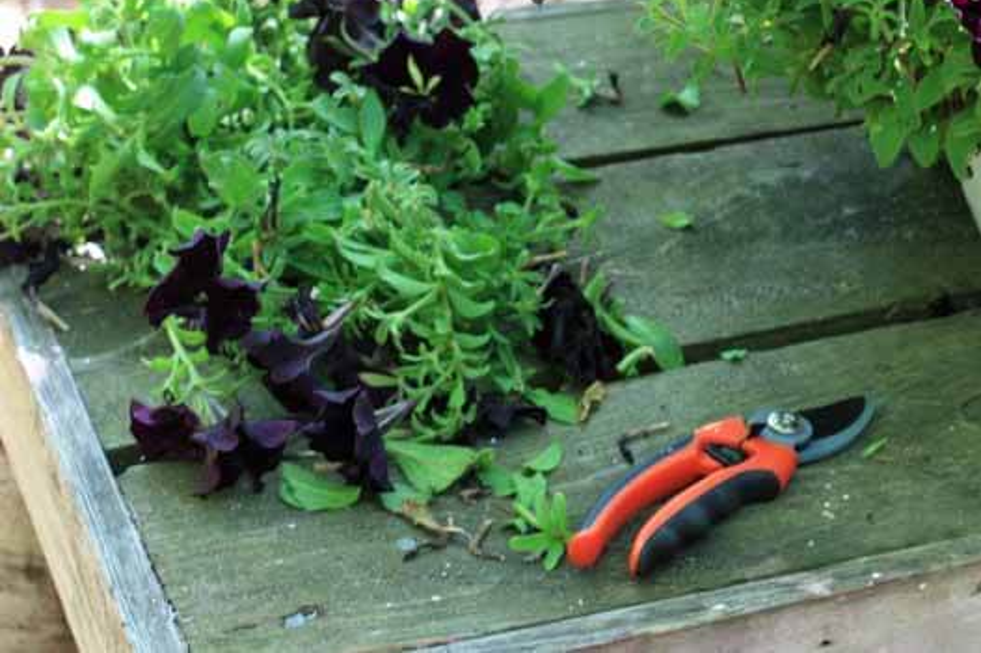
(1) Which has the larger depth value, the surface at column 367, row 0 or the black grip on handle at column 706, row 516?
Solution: Seen from the camera, of the surface at column 367, row 0 and the black grip on handle at column 706, row 516 the further one is the surface at column 367, row 0.
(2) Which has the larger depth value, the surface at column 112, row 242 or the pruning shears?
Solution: Seen from the camera, of the surface at column 112, row 242 and the pruning shears the further one is the surface at column 112, row 242.
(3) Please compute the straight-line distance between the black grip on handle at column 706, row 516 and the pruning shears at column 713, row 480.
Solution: As the crow flies, the black grip on handle at column 706, row 516 to the pruning shears at column 713, row 480 is 2 centimetres.
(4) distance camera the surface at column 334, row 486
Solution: The scene depth at the surface at column 334, row 486 is 146 centimetres.
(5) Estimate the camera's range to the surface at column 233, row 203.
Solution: From the viewpoint of this photo, the surface at column 233, row 203 is 157 centimetres away.
